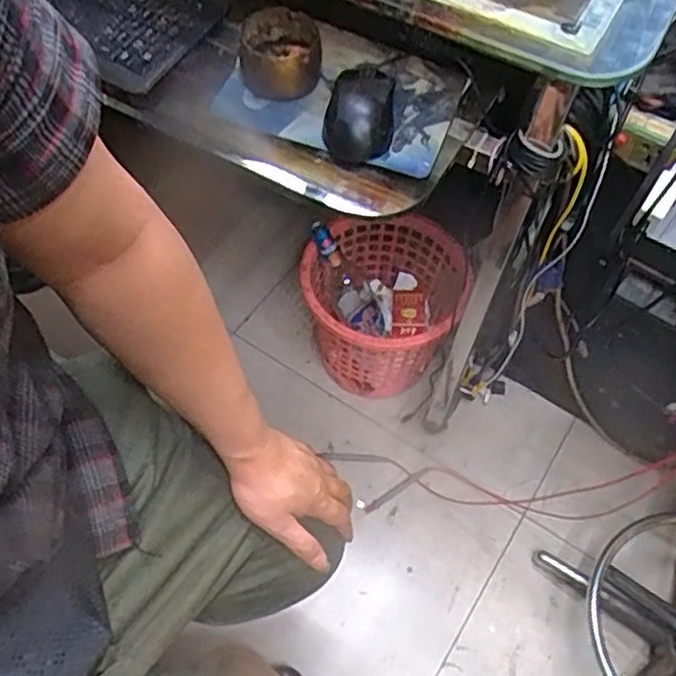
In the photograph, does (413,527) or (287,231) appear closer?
(413,527)

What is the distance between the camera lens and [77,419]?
21.89 inches

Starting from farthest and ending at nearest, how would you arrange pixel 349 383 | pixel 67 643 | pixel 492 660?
1. pixel 349 383
2. pixel 492 660
3. pixel 67 643

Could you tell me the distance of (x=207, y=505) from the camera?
2.062 feet

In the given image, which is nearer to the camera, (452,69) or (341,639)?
(452,69)

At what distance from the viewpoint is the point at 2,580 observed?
0.377 m

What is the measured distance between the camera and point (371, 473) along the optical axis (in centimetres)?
119.1

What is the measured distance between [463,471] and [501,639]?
10.43 inches

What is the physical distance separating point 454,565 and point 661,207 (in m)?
0.668

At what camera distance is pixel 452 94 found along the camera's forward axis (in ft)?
2.294

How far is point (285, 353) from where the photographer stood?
53.50 inches

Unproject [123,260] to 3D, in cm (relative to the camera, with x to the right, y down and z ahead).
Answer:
(-14.4, -5.2, 47.0)

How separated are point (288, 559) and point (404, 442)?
55.6 centimetres

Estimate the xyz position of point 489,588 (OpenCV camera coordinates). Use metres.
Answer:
(0.240, 0.398, 1.111)

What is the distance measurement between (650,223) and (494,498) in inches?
23.55

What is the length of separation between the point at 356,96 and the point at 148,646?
504 millimetres

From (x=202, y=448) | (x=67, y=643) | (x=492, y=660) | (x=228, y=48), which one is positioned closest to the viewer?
(x=67, y=643)

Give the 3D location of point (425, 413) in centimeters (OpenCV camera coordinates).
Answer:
(15.2, 13.2, 121.7)

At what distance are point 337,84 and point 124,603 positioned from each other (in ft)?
1.609

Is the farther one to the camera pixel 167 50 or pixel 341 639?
pixel 341 639

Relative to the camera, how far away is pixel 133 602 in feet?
1.795

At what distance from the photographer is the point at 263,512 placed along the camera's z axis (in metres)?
0.638

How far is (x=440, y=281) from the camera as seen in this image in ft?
4.021
